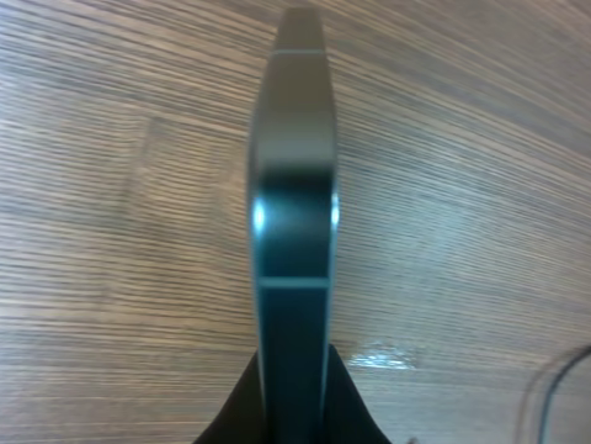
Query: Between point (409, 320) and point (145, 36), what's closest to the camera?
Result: Point (145, 36)
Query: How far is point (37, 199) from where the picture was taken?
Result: 15.6 centimeters
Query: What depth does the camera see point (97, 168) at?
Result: 16.0 centimeters
